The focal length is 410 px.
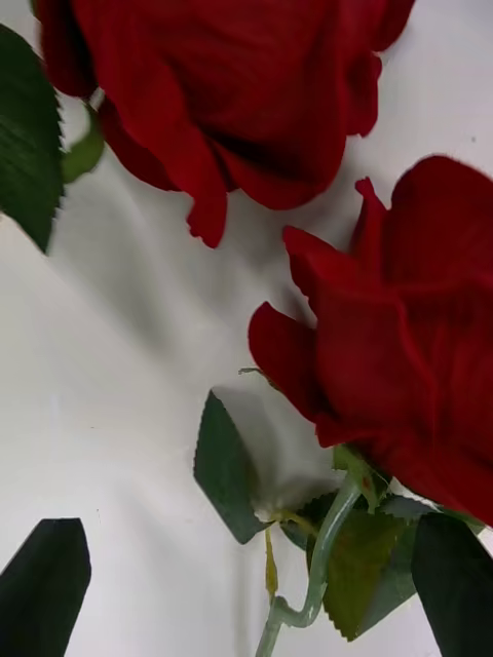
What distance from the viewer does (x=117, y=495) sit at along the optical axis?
16.0cm

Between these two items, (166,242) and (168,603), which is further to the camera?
(168,603)

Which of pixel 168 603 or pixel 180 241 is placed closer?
pixel 180 241

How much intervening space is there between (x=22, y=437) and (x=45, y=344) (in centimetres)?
4.4

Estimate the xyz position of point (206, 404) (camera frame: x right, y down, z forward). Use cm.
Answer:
(-1.2, 2.6, 13.9)

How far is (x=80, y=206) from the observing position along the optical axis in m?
0.129

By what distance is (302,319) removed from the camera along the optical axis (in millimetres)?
126

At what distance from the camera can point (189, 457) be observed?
0.490 ft

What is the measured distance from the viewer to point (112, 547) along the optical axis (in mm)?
169

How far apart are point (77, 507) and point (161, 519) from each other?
3.7 centimetres

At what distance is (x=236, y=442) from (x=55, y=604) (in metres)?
0.070

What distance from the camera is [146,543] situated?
6.49 inches

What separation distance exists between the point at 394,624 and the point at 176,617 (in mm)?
91

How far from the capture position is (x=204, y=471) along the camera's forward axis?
0.144m

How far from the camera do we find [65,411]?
0.153 meters

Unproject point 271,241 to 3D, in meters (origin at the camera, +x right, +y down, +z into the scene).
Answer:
(0.009, -0.027, 0.122)

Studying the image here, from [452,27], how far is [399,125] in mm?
24

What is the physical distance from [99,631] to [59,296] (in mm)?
159

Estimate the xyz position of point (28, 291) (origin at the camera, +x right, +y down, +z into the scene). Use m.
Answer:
(-0.075, -0.014, 0.141)

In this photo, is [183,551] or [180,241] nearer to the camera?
[180,241]

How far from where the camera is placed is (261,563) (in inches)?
6.21
